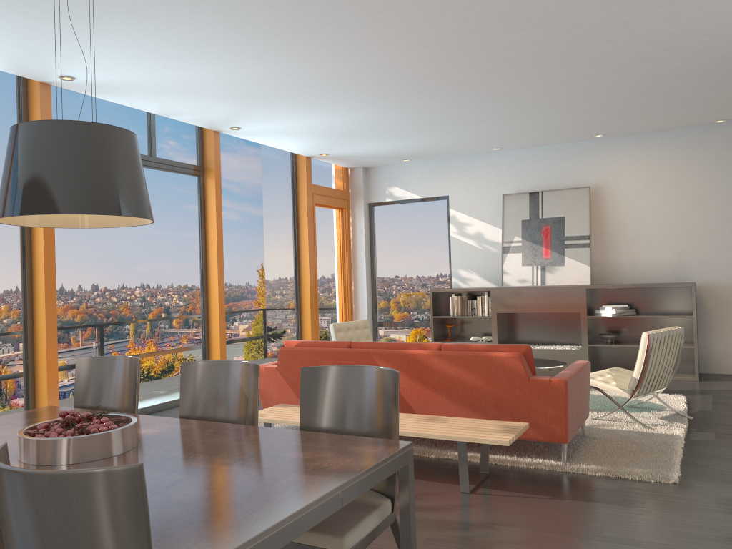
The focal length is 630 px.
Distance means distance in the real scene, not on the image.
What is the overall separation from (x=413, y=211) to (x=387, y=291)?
1.35 meters

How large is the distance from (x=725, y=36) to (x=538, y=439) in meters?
3.46

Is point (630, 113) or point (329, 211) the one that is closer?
point (630, 113)

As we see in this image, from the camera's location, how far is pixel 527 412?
4348mm

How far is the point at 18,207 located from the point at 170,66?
3.36m

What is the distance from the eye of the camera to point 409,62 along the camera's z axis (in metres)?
5.32

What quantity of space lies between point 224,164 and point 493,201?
155 inches

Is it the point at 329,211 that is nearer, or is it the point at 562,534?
the point at 562,534

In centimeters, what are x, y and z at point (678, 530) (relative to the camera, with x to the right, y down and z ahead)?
(160, 134, 325)

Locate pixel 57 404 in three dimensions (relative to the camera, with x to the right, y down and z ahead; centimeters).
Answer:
(-270, 118, 554)

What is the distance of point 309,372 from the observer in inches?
109

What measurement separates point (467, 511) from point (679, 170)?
634 centimetres

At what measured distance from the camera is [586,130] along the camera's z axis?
26.6ft

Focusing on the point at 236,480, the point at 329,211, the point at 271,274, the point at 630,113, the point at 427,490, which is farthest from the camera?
the point at 329,211

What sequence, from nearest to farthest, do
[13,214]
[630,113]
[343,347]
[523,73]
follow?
[13,214] → [343,347] → [523,73] → [630,113]

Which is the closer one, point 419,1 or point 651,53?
point 419,1

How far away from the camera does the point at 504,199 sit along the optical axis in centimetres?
913

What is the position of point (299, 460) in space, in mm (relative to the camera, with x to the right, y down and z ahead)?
(-235, 675, 2230)

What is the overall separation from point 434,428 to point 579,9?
301 centimetres

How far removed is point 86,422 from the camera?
97.0 inches

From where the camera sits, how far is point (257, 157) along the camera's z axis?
8.51m

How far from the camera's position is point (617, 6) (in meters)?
4.32

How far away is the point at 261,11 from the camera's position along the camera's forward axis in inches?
166
